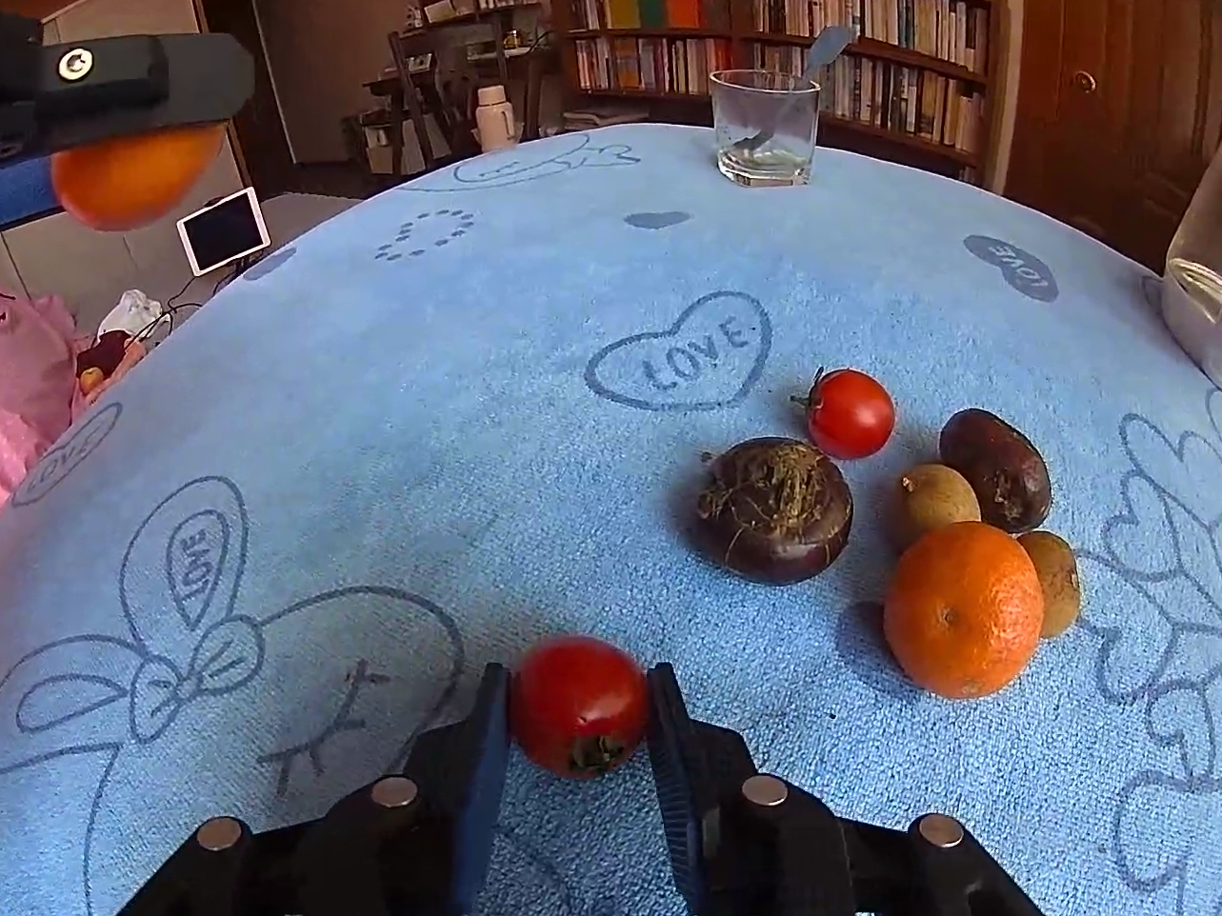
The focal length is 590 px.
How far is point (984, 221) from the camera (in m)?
0.280
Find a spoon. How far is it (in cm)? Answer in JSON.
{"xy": [820, 59], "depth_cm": 23.4}
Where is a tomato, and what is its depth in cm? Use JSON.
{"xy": [577, 691], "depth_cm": 10.6}
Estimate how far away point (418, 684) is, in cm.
13.6
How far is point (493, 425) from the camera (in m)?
0.191
